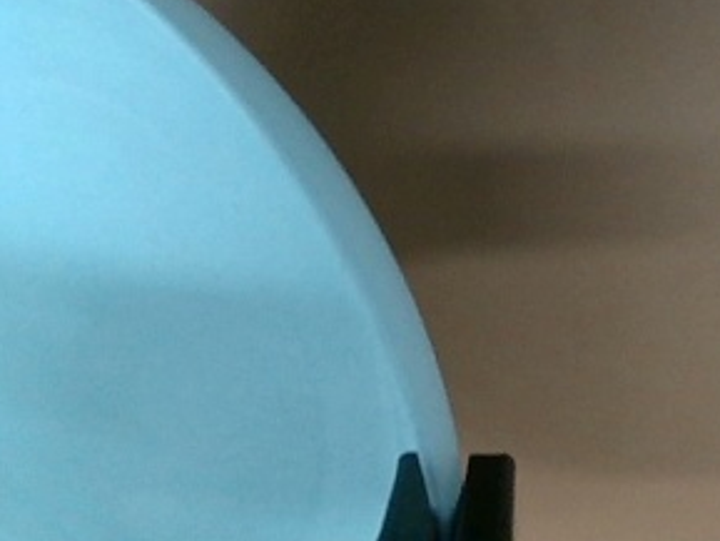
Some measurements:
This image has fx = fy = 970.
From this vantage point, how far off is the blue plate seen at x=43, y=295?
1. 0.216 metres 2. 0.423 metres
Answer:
1
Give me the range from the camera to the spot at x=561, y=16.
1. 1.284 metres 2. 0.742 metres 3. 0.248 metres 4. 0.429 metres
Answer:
3
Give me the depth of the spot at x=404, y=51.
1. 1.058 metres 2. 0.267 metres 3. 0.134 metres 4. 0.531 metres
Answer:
2
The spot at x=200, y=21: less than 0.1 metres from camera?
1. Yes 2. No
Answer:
2
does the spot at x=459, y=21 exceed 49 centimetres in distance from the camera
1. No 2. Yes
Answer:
1
